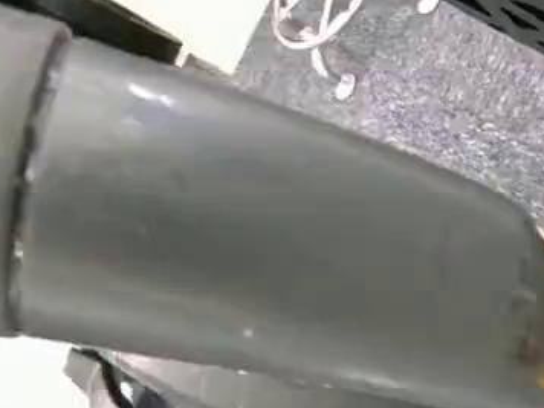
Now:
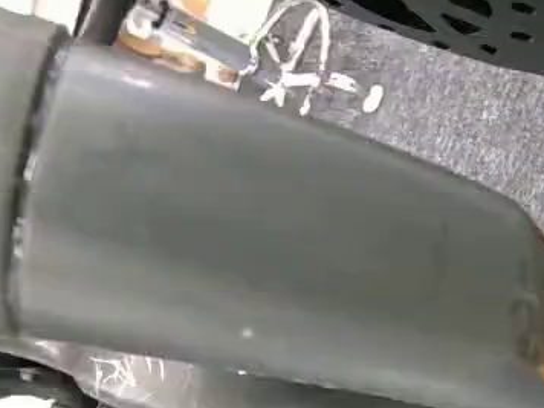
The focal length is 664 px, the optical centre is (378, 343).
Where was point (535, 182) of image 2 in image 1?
out of view
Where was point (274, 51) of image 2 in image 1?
out of view
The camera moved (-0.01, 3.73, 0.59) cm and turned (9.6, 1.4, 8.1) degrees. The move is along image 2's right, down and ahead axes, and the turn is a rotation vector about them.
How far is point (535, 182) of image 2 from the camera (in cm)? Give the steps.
In image 1: out of view, so can't triangulate
Depth ~ 70.3 cm
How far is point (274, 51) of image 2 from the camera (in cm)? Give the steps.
In image 1: out of view, so can't triangulate
Depth ~ 104.9 cm
